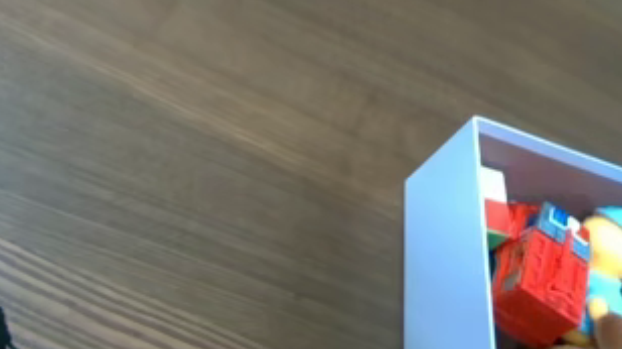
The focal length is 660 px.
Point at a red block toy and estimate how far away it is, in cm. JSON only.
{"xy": [540, 277], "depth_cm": 39.1}
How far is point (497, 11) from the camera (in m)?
0.655
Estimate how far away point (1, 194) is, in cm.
35.7
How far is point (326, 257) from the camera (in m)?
0.417
